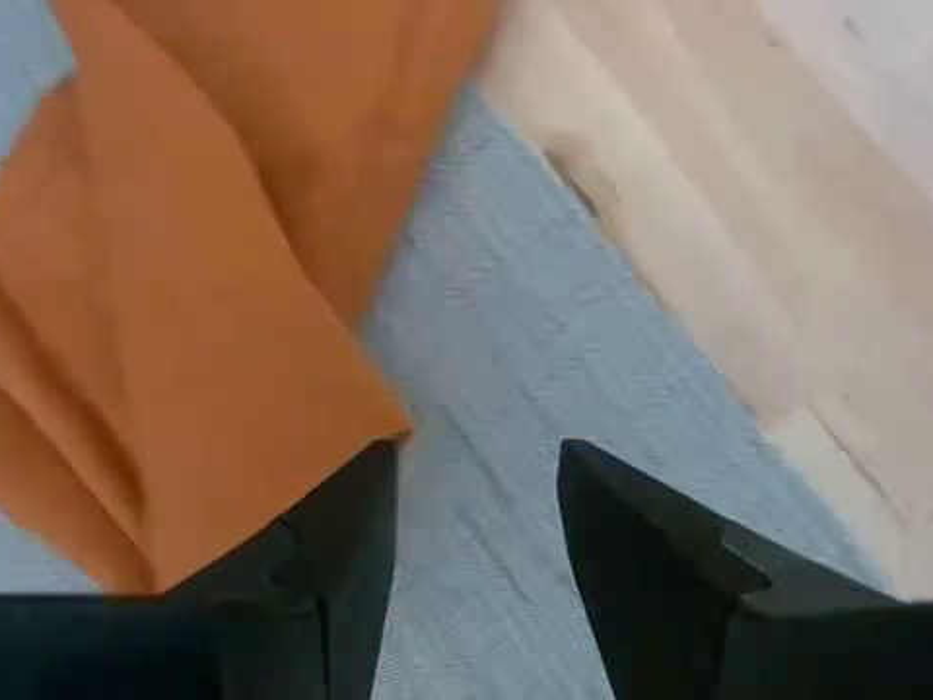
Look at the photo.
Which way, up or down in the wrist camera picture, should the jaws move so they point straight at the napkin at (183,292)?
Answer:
Up
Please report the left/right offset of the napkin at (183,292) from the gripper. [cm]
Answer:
Left 7.2 cm
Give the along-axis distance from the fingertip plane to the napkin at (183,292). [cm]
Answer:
About 6.3 cm
